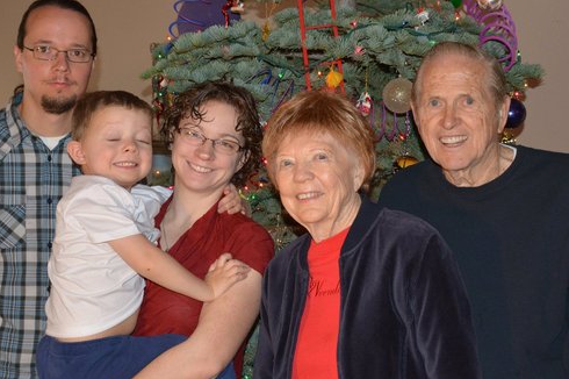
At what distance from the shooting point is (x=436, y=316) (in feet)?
5.10

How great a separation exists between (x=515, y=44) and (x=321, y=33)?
0.71 metres

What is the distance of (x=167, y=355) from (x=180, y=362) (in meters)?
0.04

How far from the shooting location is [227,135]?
2017 millimetres

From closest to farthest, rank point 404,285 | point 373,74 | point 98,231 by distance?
point 404,285 → point 98,231 → point 373,74

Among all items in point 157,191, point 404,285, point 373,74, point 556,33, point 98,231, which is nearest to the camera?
point 404,285

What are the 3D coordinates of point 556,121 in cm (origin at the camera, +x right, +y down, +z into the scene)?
(135, -34, 370)

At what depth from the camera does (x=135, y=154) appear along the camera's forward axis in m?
2.07

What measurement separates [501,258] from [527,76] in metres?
0.96

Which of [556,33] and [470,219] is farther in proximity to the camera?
[556,33]

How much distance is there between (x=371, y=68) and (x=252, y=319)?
1.14m

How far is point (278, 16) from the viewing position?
243 cm

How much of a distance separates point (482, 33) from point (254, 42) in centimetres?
82

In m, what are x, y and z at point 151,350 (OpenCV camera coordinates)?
(-0.34, 0.41, 1.84)

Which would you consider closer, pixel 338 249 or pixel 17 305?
pixel 338 249

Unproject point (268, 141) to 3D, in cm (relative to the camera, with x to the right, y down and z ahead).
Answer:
(-4, -12, 184)

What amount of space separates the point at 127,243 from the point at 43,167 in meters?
0.68

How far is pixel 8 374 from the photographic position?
227 cm

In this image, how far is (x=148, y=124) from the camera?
2.13 m

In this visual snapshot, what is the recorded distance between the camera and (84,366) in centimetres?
185

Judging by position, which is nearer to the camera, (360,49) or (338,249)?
(338,249)

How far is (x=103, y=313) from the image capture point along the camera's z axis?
6.20ft

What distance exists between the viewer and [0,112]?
8.14 ft
